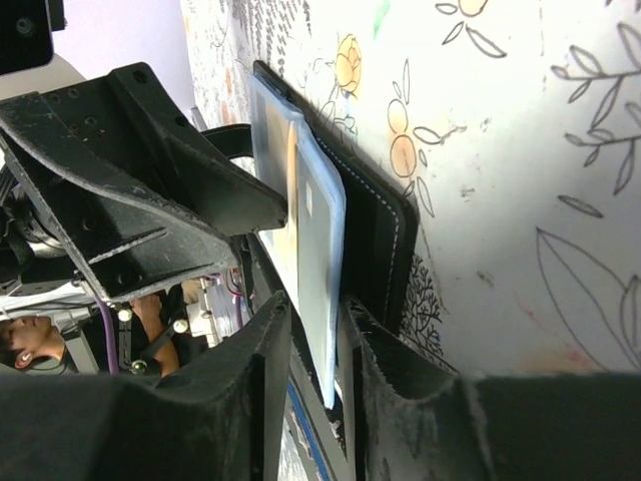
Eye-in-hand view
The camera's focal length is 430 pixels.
far object the point at (x=410, y=201) vs the point at (x=274, y=33): point at (x=274, y=33)
far object the point at (x=355, y=19) vs the point at (x=159, y=217): point at (x=159, y=217)
far object the point at (x=17, y=91) vs the point at (x=620, y=414): point at (x=17, y=91)
